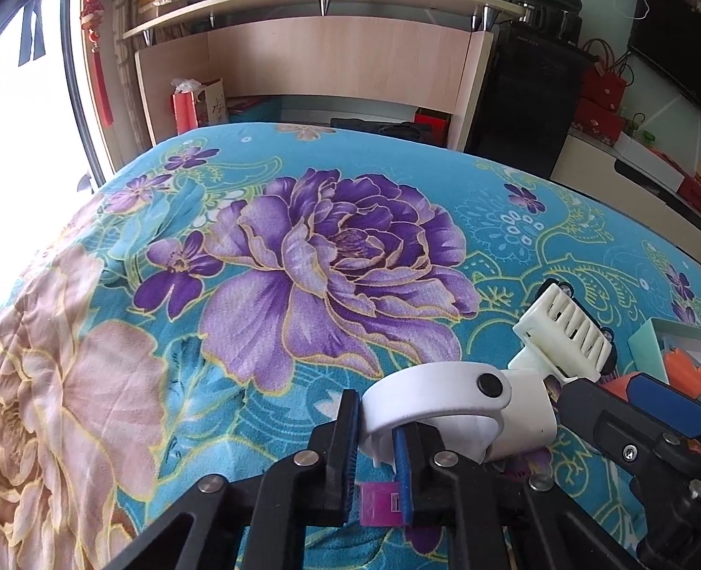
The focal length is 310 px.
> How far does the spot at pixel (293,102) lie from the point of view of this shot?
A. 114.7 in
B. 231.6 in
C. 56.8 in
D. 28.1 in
C.
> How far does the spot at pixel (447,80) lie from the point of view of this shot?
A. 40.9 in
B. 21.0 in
A.
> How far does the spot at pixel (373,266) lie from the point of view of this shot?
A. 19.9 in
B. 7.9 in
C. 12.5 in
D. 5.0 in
B.
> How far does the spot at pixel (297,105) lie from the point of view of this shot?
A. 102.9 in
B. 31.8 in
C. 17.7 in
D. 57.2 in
D.
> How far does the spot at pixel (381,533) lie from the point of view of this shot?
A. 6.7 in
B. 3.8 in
B.
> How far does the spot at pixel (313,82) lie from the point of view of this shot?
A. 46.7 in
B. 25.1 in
A.
